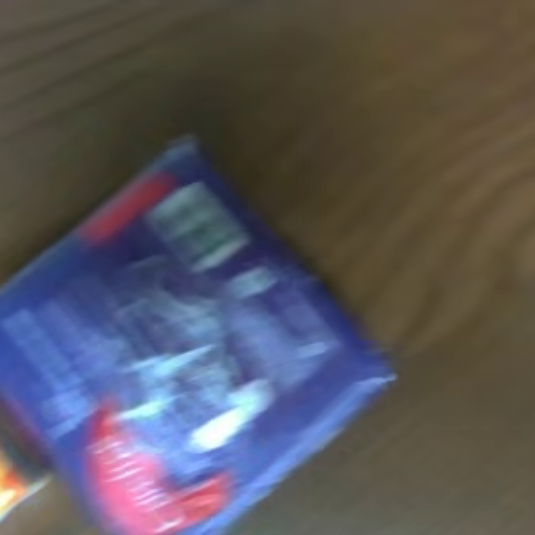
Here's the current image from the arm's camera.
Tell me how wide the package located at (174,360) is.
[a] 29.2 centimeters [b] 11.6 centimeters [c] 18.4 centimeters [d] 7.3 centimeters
b
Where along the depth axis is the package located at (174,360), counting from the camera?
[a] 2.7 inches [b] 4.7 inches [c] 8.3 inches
c
